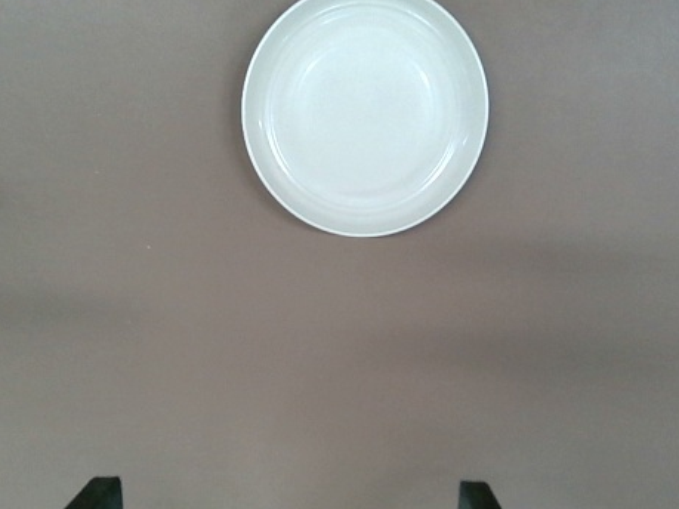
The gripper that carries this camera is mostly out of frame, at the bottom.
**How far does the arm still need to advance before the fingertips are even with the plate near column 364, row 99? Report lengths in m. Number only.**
0.331

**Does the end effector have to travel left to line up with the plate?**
nope

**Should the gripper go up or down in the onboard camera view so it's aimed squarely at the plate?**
up

